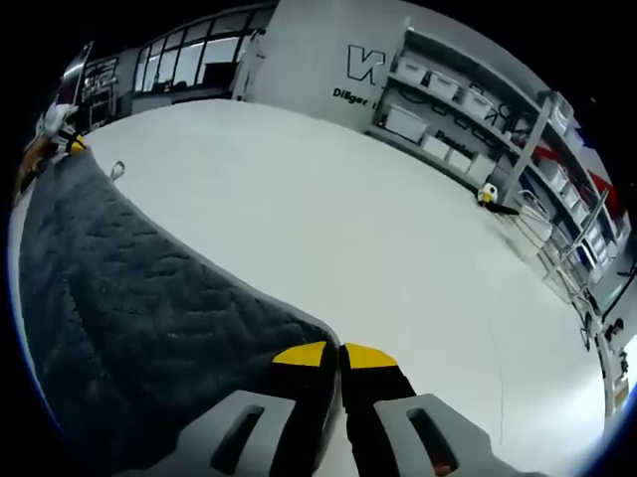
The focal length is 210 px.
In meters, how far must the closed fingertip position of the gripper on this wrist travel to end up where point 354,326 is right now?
0.013

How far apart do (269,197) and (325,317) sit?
151mm

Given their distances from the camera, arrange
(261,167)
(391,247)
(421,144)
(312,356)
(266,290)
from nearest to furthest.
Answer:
1. (312,356)
2. (266,290)
3. (391,247)
4. (261,167)
5. (421,144)

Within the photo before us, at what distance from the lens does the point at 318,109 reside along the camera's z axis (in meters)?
2.155

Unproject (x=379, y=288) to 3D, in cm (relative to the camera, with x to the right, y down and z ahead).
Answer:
(4.3, 3.5, 17.3)

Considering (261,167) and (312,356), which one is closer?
(312,356)

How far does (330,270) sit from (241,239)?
79mm

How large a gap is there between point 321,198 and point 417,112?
7.786ft

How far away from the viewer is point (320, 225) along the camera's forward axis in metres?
0.215

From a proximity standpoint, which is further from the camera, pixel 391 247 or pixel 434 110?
pixel 434 110

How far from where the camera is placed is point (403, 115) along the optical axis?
64.30 inches

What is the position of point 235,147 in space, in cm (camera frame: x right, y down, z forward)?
(-16.5, -17.7, 31.4)

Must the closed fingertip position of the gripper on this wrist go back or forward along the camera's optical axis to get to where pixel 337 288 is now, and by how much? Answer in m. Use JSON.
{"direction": "forward", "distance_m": 0.032}

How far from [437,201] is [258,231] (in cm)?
39.9

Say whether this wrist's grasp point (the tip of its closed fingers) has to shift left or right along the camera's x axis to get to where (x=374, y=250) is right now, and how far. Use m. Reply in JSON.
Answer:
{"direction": "right", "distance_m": 0.035}

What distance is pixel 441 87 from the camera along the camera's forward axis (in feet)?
4.200

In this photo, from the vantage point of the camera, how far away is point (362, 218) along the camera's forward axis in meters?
0.251

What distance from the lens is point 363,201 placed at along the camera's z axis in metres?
0.288

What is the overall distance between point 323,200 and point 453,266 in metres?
0.187

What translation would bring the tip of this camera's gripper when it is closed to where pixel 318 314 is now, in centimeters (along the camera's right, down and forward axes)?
(-1.8, -1.0, 0.9)

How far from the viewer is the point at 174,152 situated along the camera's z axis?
0.251 m

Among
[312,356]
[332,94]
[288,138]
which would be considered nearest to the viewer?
[312,356]

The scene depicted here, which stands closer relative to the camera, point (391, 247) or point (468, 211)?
point (391, 247)

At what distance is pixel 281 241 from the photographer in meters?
0.179

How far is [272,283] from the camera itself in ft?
0.473

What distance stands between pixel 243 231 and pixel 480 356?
0.251 metres

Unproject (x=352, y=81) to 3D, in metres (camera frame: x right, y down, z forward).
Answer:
(0.269, -1.913, 1.859)
